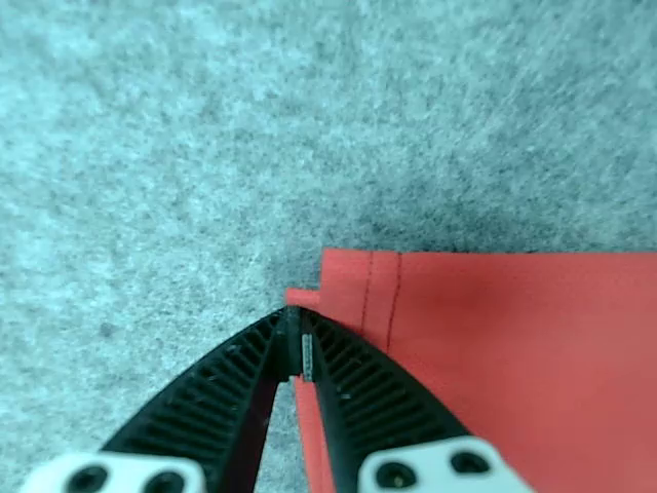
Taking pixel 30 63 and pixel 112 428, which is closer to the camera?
pixel 30 63

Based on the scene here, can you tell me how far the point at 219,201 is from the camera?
10.4 centimetres

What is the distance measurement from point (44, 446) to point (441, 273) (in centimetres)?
11.8

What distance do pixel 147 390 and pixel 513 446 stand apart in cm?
10.4

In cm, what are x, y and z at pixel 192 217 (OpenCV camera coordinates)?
(-2.8, -0.5, 10.5)

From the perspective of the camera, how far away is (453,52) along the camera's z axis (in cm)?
9.3

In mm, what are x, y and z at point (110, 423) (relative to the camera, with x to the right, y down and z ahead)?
(-56, 50, 128)

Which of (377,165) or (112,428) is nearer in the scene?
(377,165)

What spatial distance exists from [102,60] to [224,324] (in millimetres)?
64

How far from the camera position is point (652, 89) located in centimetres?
9.7

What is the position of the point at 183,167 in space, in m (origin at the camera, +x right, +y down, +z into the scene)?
(-0.029, -0.016, 0.101)

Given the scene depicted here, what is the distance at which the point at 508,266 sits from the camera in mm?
111

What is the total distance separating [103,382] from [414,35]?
0.364 ft

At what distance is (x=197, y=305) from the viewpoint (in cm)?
11.4

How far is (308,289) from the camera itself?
0.114 metres

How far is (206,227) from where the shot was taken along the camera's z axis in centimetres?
10.6

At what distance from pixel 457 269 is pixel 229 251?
0.177 ft

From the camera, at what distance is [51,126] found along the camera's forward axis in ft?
0.317

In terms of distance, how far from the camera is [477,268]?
11.1 centimetres

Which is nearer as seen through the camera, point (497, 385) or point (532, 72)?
point (532, 72)

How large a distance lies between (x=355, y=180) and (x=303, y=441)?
75 mm
